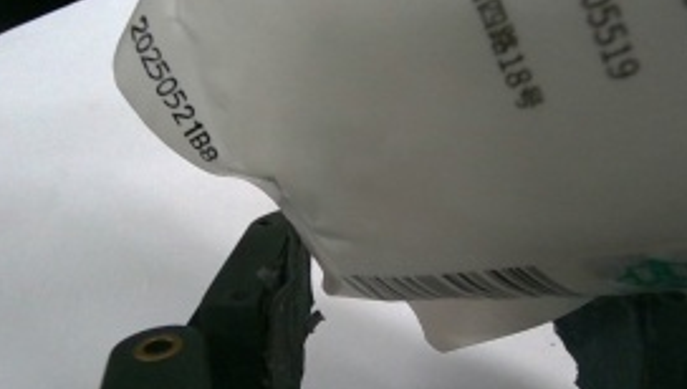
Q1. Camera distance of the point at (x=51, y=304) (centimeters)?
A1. roughly 18 centimeters

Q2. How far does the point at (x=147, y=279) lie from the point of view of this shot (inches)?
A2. roughly 7 inches

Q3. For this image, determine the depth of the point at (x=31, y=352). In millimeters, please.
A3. roughly 171 millimeters

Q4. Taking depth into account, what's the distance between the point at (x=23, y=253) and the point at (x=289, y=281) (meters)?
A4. roughly 0.16 meters

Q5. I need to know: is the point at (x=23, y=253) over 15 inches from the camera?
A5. no

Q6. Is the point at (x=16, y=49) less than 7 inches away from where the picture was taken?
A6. no

